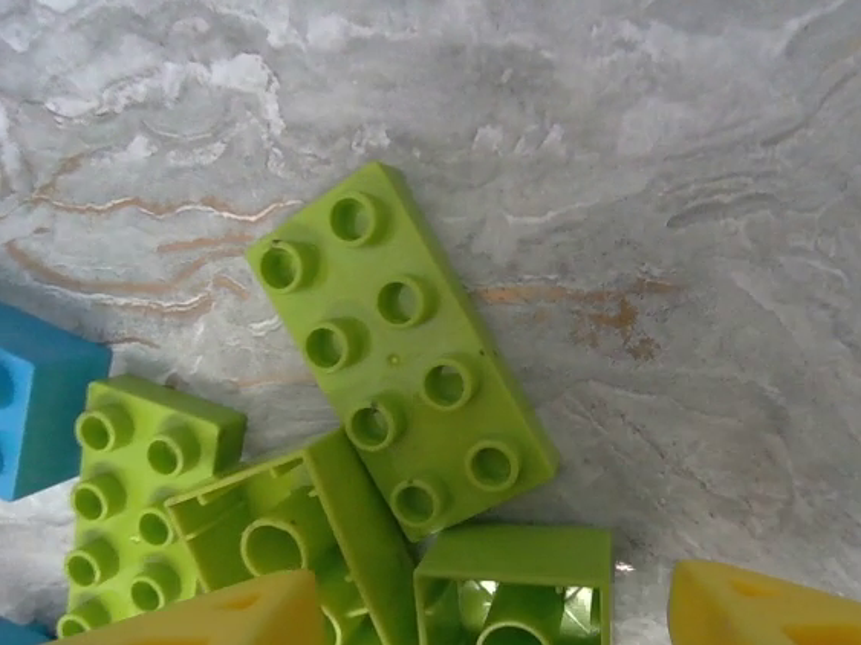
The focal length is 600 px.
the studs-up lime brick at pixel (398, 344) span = 0.062 meters.
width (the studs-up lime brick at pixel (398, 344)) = 0.032 meters.
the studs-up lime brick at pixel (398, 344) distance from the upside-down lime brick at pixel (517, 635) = 0.055 meters.
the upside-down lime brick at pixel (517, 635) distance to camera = 0.102 meters.
